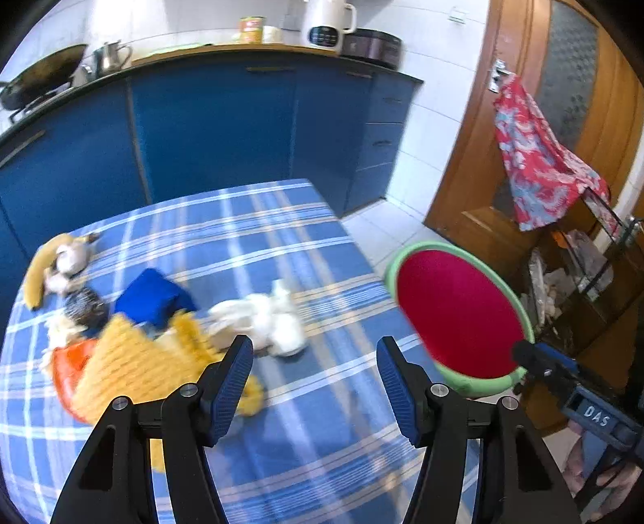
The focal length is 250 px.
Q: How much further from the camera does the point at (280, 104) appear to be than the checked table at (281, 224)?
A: about 29.7 cm
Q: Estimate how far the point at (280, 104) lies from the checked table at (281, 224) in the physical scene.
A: about 51.1 cm
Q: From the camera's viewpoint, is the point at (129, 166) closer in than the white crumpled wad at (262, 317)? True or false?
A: false
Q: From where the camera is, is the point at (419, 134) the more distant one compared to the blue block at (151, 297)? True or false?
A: true
